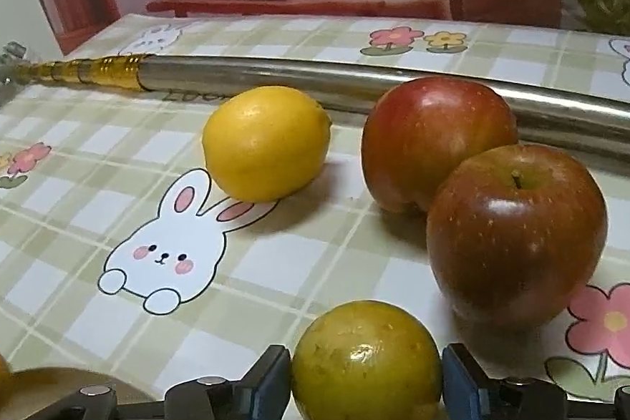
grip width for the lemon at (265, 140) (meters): 0.063
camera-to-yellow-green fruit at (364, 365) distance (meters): 0.130
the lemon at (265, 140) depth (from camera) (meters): 0.236
